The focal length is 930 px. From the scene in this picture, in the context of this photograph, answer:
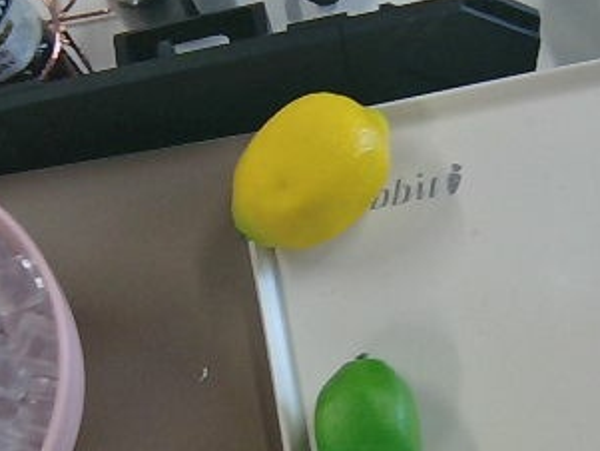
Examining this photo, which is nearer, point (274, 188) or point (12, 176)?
point (274, 188)

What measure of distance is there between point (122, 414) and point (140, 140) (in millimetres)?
156

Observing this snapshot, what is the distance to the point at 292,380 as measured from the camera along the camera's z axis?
463 mm

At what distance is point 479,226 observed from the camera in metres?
0.481

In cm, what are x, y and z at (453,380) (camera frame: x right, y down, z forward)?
(7.6, 7.7, 45.5)

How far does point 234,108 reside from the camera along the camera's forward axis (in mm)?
521

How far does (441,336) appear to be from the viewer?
46.3 centimetres

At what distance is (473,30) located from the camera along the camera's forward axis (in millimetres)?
491

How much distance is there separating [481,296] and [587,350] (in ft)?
0.192

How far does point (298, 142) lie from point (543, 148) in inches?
5.32

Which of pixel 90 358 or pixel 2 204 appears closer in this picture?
pixel 90 358

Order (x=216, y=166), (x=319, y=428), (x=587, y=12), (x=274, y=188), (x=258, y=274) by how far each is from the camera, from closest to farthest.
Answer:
(x=319, y=428), (x=274, y=188), (x=258, y=274), (x=216, y=166), (x=587, y=12)

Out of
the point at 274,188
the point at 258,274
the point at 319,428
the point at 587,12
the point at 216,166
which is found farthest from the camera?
the point at 587,12

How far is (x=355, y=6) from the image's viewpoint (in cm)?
66.1

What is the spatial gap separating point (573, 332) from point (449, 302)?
6.3cm

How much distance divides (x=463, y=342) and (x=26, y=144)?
262 millimetres

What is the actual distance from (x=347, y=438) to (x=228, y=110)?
0.670 ft

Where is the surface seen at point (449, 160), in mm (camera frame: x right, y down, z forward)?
(79, -34, 495)

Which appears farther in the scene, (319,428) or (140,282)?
(140,282)

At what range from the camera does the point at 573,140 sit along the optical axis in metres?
0.490

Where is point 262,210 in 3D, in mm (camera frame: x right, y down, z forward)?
(-18, -7, 449)

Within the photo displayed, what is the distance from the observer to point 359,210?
18.36 inches

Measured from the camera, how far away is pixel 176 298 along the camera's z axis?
19.36 inches
